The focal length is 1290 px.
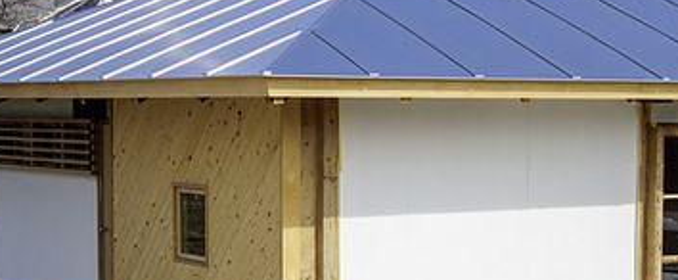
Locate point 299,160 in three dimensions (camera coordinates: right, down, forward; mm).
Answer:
(-278, 144, 9277)

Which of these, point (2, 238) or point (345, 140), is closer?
point (345, 140)

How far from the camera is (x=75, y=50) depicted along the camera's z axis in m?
11.9

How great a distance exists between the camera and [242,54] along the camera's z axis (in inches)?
357

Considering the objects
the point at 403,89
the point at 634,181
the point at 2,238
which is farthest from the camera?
the point at 2,238

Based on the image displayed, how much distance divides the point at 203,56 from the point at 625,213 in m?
3.76

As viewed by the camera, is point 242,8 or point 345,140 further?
point 242,8

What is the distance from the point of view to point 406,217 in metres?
9.72

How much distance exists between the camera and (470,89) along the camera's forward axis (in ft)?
29.4

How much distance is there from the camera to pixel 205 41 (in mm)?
10123

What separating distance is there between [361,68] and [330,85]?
33 centimetres

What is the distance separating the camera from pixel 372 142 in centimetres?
956

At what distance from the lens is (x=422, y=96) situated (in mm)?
8793

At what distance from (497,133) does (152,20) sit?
3981 millimetres

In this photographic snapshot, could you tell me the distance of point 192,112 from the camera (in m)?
10.4

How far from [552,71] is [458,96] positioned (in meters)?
0.88

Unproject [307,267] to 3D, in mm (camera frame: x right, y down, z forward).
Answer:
(-226, 922, 9371)

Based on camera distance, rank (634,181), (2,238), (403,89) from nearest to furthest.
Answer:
(403,89) → (634,181) → (2,238)

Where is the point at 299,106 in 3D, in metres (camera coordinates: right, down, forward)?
(-0.28, -0.24, 9.24)

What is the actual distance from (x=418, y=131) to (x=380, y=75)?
48.3 inches

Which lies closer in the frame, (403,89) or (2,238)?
(403,89)

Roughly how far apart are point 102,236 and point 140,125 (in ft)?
4.26

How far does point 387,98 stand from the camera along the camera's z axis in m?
9.45
